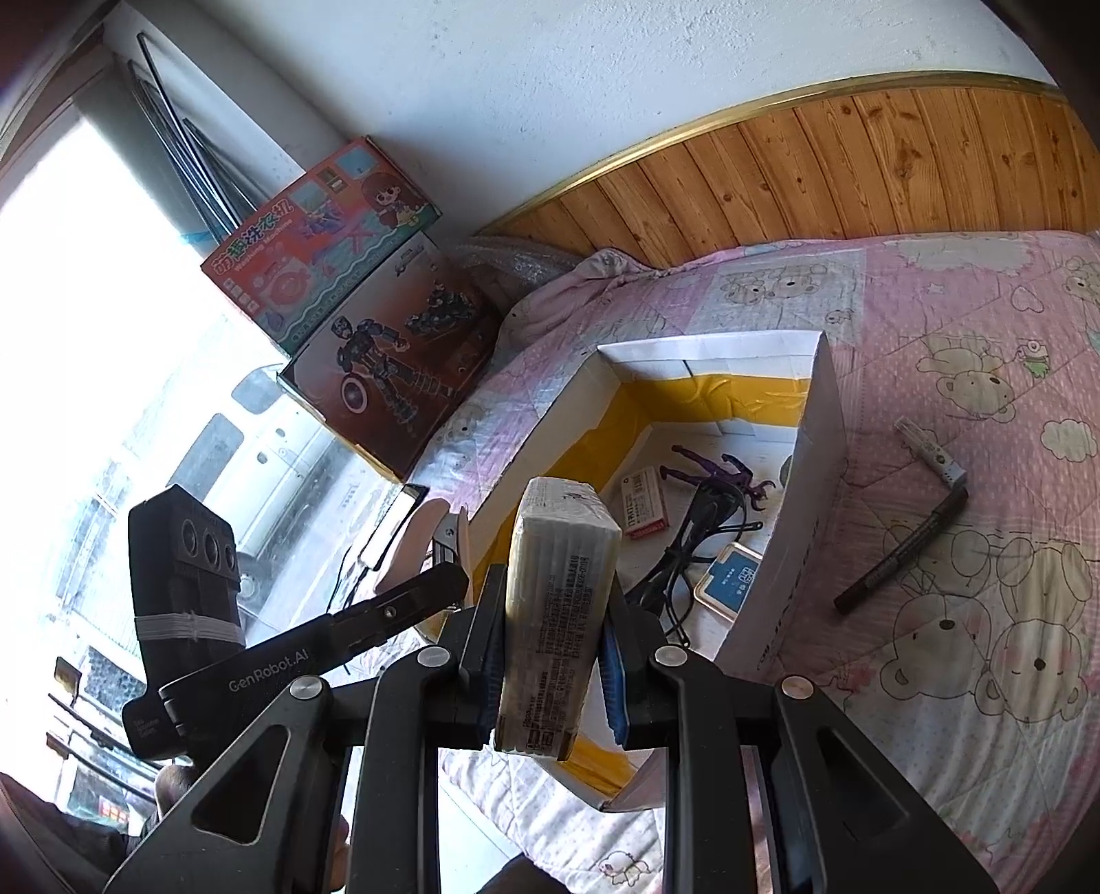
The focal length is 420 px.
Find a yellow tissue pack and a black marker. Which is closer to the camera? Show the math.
Yellow tissue pack: at (557, 606), depth: about 9.4 cm
Black marker: at (908, 544), depth: about 20.6 cm
Compare the depths: 9.4 < 20.6
Closer: yellow tissue pack
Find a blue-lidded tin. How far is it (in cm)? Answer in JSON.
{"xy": [733, 575], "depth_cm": 24.7}
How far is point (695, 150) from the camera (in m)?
0.467
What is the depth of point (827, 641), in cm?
21.9
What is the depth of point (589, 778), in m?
0.165
